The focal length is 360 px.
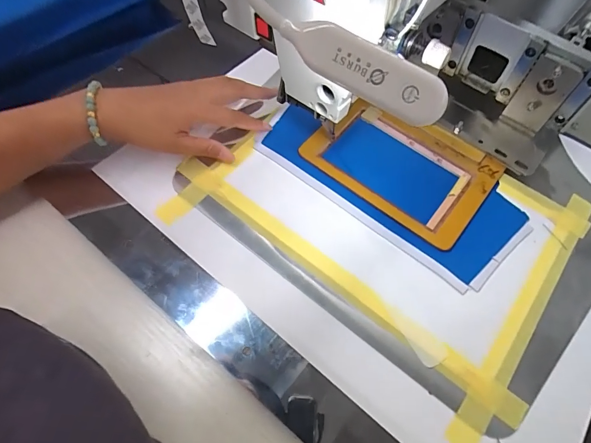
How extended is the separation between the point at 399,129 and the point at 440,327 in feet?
0.751

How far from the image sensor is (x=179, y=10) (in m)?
0.584

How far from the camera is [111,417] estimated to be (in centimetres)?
24.1

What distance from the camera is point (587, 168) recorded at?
1.302 feet

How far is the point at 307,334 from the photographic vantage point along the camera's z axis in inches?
12.87

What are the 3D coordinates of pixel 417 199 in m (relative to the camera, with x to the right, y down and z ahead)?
(0.129, -0.023, 0.375)

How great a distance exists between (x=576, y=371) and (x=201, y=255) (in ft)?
1.160

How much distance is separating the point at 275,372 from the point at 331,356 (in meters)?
0.051

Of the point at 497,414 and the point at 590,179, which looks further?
the point at 590,179

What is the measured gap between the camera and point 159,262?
1.173ft

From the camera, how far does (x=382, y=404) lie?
0.974ft

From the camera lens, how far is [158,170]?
402mm

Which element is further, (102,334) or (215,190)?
(215,190)

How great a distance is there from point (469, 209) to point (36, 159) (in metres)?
0.437

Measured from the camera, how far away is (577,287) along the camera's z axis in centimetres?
34.0

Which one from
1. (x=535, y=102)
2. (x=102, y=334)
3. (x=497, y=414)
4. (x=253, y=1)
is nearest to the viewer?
(x=253, y=1)

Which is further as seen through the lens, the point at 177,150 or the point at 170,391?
the point at 177,150

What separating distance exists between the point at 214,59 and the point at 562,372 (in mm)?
537

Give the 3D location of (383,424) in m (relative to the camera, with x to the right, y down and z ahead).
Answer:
(0.072, 0.165, 0.291)

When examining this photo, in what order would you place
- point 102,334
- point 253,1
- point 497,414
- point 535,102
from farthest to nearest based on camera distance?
point 535,102 → point 102,334 → point 497,414 → point 253,1

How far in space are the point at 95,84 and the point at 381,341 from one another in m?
0.364

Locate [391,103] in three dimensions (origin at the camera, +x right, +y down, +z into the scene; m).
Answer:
(0.056, -0.069, 0.208)

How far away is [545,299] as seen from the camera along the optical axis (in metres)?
0.332
